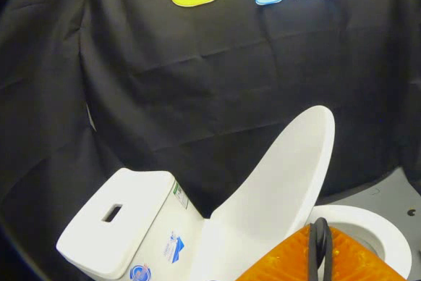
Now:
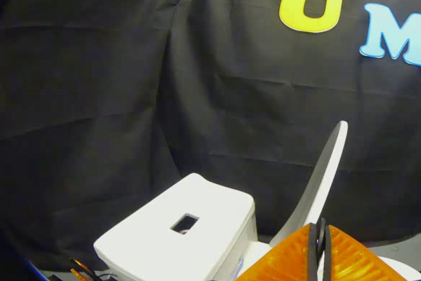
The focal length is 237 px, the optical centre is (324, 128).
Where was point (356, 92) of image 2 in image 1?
[266, 40]
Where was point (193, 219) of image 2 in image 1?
[118, 207]
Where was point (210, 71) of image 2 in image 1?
[127, 72]
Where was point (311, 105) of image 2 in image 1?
[226, 69]
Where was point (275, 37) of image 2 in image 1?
[173, 20]
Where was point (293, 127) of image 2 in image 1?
[218, 97]
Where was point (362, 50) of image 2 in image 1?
[259, 0]
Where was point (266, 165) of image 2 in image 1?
[209, 142]
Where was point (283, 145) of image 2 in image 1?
[216, 117]
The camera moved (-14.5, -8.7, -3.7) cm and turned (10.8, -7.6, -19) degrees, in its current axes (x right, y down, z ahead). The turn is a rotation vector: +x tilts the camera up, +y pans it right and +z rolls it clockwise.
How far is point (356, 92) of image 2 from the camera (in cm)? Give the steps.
Match in image 1: (266, 40)
Lens distortion: too large to triangulate
Estimated depth ~ 103.3 cm
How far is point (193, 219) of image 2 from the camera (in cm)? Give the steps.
Match in image 1: (118, 207)
Lens distortion: too large to triangulate
Estimated depth ~ 33.9 cm
